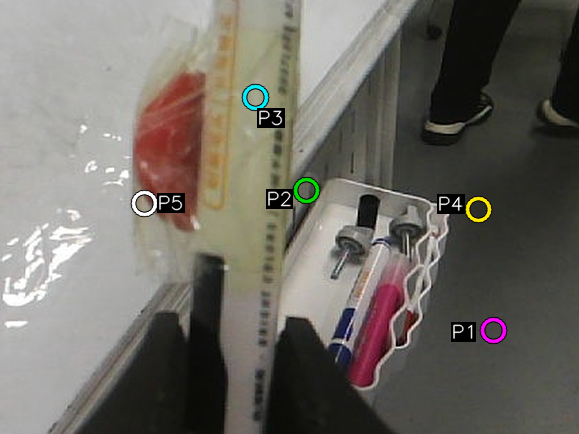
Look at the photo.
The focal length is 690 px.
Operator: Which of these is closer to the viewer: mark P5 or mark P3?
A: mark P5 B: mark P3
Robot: B: mark P3
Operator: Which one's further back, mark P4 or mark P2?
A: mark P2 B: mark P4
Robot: B: mark P4
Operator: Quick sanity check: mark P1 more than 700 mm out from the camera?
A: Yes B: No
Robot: A: Yes
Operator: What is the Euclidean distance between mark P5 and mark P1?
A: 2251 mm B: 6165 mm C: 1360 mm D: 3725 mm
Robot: C: 1360 mm
